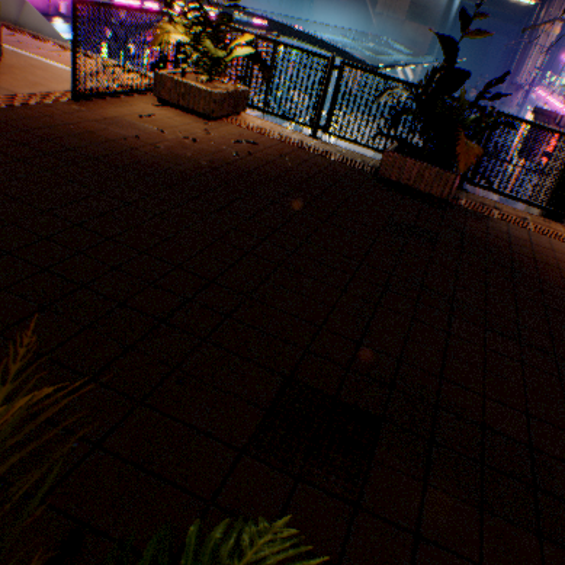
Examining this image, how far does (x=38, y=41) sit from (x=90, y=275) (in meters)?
7.90

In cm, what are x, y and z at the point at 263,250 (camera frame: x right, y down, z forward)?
(-14, -28, 397)

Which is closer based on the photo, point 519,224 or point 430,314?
point 430,314

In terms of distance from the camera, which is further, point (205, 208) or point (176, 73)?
point (176, 73)

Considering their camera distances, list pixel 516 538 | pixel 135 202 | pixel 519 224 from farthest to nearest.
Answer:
pixel 519 224, pixel 135 202, pixel 516 538

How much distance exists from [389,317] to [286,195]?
2.22 m

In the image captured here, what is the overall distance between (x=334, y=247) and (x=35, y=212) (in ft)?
8.00

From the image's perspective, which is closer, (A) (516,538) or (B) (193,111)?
(A) (516,538)

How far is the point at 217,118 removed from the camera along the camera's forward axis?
7078 millimetres

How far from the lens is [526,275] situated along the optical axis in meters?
4.77

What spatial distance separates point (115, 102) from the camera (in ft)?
22.1

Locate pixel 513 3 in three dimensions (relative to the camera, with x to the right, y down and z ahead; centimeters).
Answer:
(2200, -2656, 4139)

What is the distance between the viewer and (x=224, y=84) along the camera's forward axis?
24.6ft

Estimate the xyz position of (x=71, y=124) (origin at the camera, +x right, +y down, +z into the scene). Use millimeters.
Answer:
(-2390, -1836, 5557)

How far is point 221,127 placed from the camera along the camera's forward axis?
6918 mm

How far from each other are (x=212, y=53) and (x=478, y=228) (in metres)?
4.34

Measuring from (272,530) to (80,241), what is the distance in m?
3.07

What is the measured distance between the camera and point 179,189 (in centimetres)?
466

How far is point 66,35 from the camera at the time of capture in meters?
21.3

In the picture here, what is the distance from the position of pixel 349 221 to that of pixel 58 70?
5.56 meters

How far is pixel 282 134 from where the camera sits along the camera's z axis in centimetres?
735

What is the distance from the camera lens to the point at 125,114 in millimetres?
6371

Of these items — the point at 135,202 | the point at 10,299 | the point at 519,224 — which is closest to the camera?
the point at 10,299
